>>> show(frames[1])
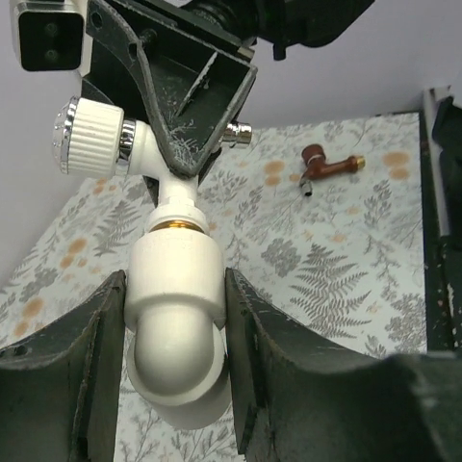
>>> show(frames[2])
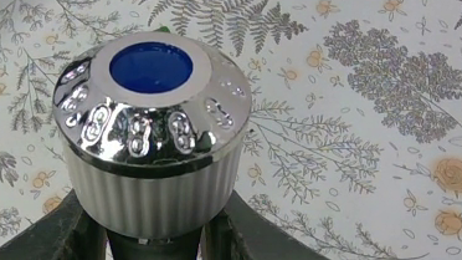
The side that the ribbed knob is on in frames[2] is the left.
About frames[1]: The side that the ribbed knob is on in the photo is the left.
